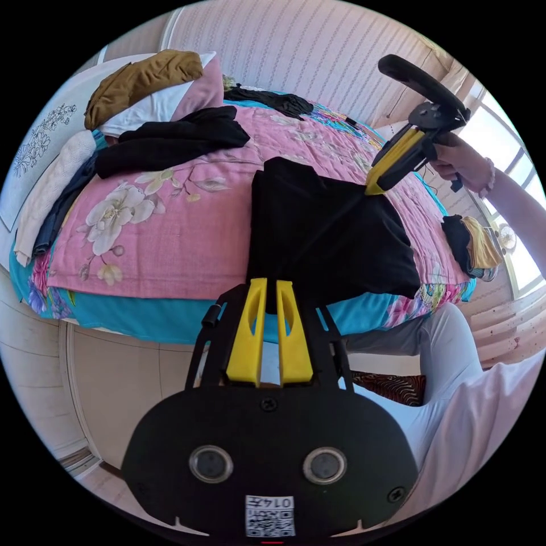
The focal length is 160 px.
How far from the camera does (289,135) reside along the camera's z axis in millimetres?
397

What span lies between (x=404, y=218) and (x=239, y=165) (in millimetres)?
485

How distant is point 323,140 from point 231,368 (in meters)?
0.724

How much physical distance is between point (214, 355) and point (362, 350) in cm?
87.3

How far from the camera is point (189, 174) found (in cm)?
22.1

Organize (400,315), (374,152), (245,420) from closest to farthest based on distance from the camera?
1. (245,420)
2. (400,315)
3. (374,152)

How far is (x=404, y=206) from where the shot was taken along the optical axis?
413 millimetres

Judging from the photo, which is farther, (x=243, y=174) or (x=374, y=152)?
(x=374, y=152)

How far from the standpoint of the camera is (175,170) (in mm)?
215

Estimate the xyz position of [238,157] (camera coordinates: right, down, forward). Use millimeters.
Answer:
(-72, -242, 263)

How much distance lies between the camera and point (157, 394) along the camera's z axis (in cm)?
52.6

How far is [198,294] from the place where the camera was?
190 mm

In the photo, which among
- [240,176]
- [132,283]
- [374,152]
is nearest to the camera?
[132,283]

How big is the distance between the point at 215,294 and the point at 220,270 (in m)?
0.031

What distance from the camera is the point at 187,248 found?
0.190 metres

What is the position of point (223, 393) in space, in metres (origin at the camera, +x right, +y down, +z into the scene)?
(-0.019, 0.042, 0.048)

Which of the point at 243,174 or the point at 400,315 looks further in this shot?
the point at 400,315

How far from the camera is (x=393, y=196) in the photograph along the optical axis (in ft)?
1.368

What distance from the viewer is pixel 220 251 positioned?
203 millimetres

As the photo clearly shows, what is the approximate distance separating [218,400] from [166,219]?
0.762 feet

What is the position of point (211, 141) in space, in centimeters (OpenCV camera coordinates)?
(-12.1, -26.2, 22.5)

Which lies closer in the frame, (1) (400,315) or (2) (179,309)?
(2) (179,309)

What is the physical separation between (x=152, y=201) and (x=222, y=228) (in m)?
0.127
